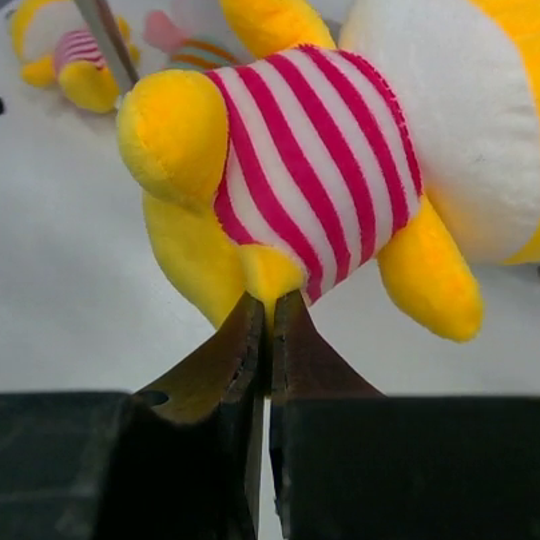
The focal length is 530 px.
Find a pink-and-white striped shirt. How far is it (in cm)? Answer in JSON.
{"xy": [321, 183], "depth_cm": 14.3}
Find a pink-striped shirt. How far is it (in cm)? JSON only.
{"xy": [78, 46], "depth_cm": 56.5}
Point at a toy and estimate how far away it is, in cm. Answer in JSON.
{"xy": [464, 130], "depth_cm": 15.5}
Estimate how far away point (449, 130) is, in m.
0.156
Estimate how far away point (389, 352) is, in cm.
49.3
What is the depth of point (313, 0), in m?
0.676
